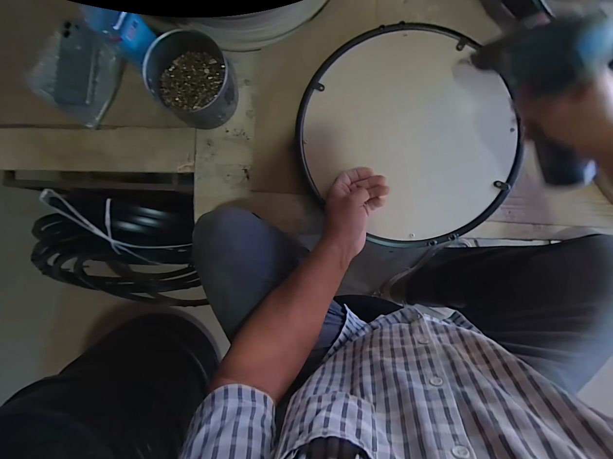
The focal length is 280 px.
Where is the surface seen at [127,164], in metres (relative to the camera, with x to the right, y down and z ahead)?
(-0.348, -0.127, 0.538)

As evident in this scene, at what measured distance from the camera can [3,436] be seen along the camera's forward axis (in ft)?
1.737

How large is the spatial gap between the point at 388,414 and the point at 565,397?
0.146 m

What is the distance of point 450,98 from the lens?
0.520 metres

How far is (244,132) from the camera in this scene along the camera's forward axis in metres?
0.538

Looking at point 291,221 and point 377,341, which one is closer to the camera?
point 377,341

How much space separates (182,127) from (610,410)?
56.84 inches

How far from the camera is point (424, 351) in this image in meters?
0.335

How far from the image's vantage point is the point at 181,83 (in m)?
0.504

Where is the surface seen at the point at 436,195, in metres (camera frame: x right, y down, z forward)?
(0.268, -0.070, 0.572)

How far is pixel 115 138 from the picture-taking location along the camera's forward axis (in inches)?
21.23

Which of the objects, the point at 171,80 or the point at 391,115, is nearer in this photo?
the point at 171,80

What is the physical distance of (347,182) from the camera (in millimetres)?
454

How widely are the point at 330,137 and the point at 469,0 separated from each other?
0.351 m

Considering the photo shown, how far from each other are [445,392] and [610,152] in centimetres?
31.0

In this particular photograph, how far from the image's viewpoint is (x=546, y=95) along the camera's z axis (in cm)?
34.8

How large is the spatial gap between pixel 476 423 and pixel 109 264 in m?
0.981

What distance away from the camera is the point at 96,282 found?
760 mm

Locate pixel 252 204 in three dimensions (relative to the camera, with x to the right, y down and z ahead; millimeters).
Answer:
(-100, -47, 517)

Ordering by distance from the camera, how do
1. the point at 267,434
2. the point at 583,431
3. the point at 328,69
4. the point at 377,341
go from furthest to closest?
the point at 328,69 > the point at 377,341 > the point at 267,434 > the point at 583,431

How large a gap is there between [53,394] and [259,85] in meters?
0.778

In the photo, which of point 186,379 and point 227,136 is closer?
point 227,136

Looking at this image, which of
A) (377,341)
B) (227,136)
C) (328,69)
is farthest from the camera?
(227,136)
